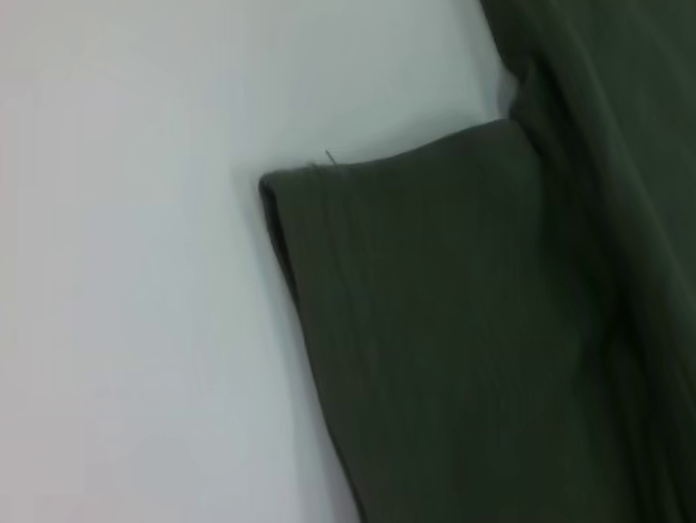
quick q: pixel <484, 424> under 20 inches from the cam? Yes.
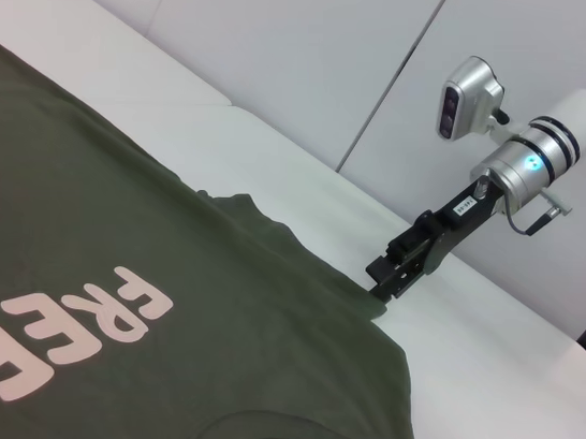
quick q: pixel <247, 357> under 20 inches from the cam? Yes.
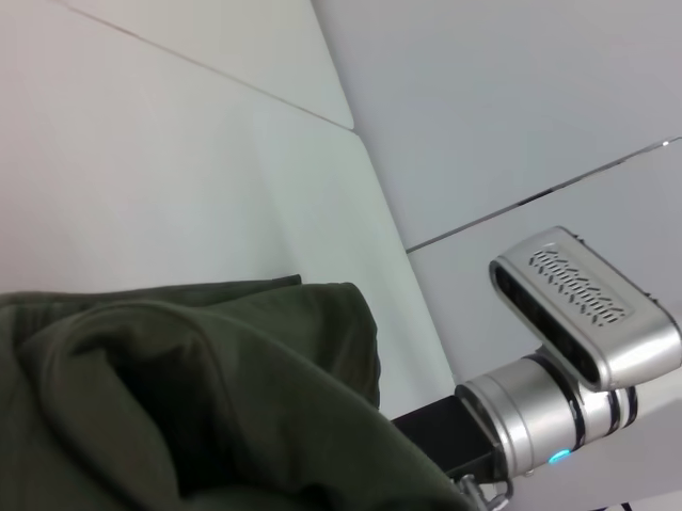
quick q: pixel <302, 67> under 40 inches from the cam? Yes.
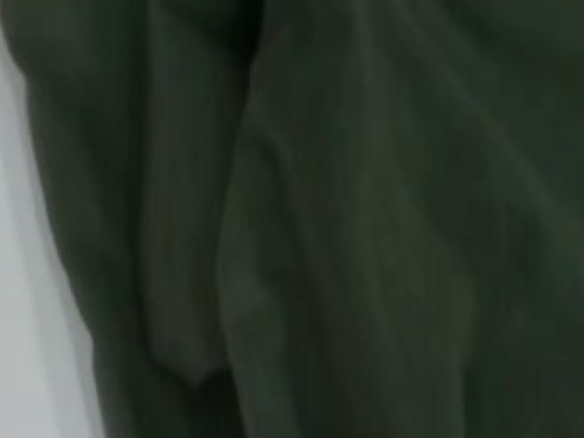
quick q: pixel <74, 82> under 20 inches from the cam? Yes.
